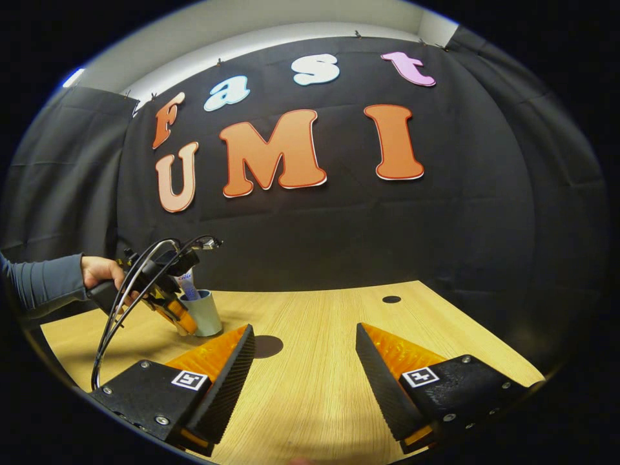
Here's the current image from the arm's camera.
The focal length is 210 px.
Prompt: Give the depth of the coaster at [267, 347] relative to the camera. Give it in meters. Just the number.
Response: 0.327

Prompt: What's farther from the viewpoint: the spot at pixel [267, 307] or the cup at [205, 313]?
Response: spot at pixel [267, 307]

Prompt: depth from camera for the spot at pixel [458, 211]
Give it in meters. Just the number.
Response: 0.519

Prompt: how far is the spot at pixel [458, 211] from the spot at pixel [187, 154] in real life
Give it in meters. Just the number.
Response: 1.033

Prompt: What depth would a depth sensor at the camera report for the spot at pixel [401, 348]? Give it in meters. Just the number.
Response: 0.098

Prompt: Please tell me whether the spot at pixel [321, 236] or the spot at pixel [131, 178] is farther from the camera.
Response: spot at pixel [131, 178]

Prompt: Which has the larger depth value, the spot at pixel [187, 154] or the spot at pixel [259, 303]?
Response: spot at pixel [187, 154]

